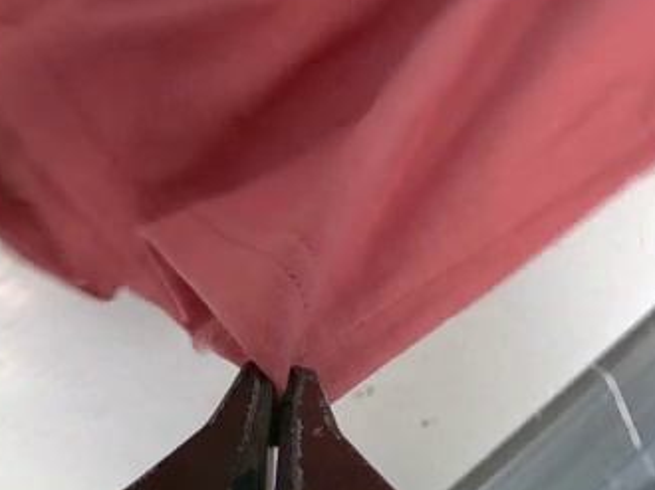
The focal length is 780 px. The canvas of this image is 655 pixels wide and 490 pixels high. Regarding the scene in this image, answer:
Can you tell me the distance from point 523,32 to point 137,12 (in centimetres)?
13.4

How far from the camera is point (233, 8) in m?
0.257

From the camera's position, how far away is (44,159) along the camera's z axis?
0.812 ft

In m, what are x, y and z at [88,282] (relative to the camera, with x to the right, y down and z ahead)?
(-0.083, 0.013, 0.269)

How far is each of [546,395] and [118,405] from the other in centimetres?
22.0

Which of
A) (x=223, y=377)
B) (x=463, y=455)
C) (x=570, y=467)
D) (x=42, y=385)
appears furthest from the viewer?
(x=570, y=467)

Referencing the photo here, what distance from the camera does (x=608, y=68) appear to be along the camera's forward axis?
302mm

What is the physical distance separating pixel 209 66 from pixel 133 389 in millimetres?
127

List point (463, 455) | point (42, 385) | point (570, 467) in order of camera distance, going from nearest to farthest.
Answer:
1. point (42, 385)
2. point (463, 455)
3. point (570, 467)

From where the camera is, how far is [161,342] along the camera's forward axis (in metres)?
0.298

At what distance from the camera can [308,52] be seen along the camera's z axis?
10.61 inches

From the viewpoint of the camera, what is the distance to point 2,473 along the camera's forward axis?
286mm

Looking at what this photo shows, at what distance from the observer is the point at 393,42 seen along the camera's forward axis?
10.51 inches

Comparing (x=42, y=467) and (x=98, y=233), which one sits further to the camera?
(x=42, y=467)

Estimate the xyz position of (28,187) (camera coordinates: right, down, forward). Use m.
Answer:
(-0.096, -0.018, 0.249)

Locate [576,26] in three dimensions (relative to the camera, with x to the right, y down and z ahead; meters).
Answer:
(0.090, -0.079, 0.286)

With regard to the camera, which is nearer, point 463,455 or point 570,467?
point 463,455

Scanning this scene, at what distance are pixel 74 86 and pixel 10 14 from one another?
2.7 centimetres

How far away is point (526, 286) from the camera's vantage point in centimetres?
37.0

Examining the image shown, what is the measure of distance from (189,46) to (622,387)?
11.78 inches

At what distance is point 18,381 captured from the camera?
279 mm

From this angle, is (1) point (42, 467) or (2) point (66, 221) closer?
(2) point (66, 221)

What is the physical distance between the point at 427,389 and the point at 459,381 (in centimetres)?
1.8
